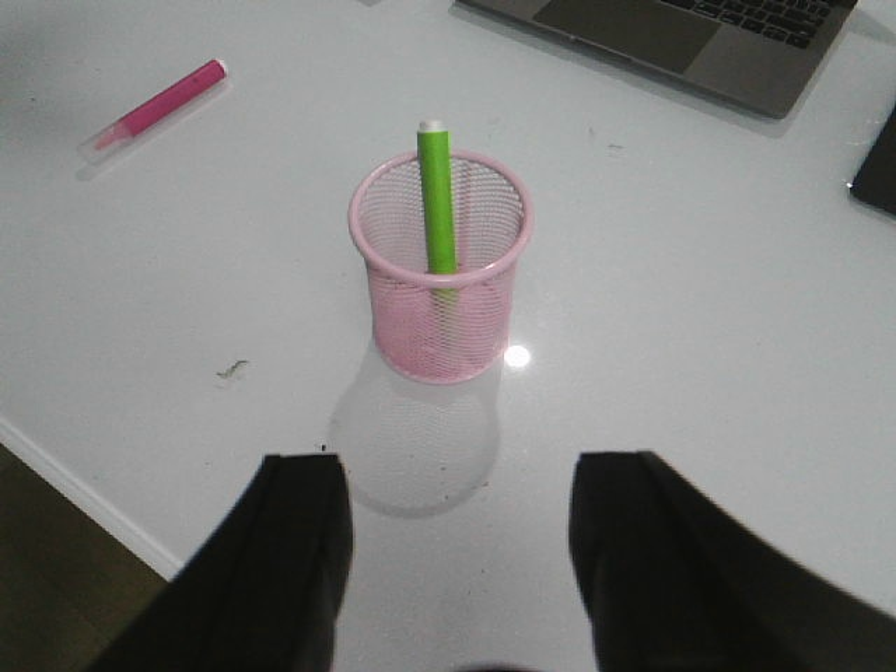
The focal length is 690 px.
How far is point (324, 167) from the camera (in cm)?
49.8
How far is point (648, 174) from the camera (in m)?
0.49
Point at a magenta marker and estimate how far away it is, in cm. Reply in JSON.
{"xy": [116, 136], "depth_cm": 50.3}
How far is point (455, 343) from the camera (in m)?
0.36
